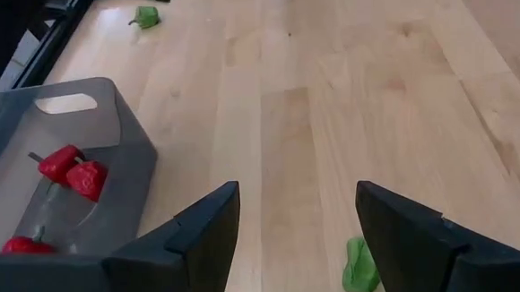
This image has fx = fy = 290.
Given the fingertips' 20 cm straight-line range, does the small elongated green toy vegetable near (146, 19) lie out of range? Yes.
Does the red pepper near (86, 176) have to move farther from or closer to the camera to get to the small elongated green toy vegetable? farther
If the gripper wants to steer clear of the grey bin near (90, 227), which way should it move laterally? right
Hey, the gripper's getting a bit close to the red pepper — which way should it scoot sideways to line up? left
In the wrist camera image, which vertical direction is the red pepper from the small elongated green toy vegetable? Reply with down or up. down
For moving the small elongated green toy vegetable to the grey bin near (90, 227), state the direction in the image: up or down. down
